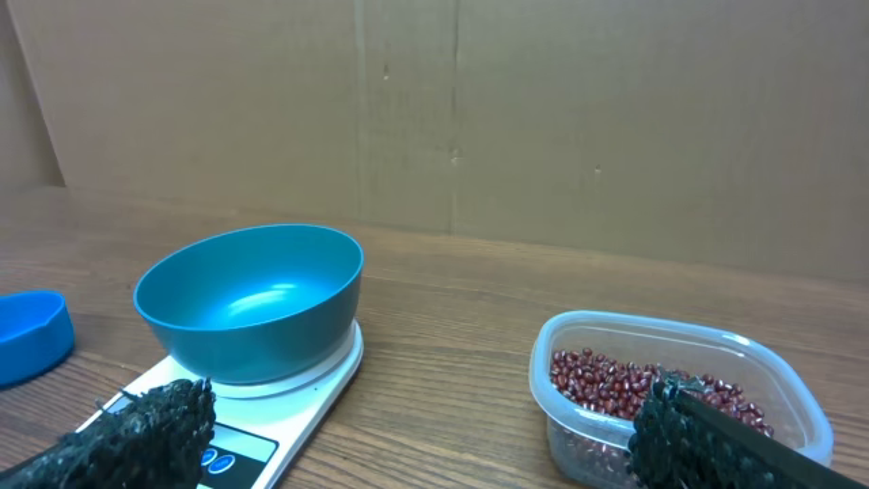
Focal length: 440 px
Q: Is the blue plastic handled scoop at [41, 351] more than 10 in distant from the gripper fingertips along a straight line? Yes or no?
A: Yes
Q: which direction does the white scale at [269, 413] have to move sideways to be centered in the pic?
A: right
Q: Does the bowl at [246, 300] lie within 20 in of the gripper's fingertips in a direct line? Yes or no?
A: Yes
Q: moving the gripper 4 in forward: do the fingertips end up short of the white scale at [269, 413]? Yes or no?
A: Yes
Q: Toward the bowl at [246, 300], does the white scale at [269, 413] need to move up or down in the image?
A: up
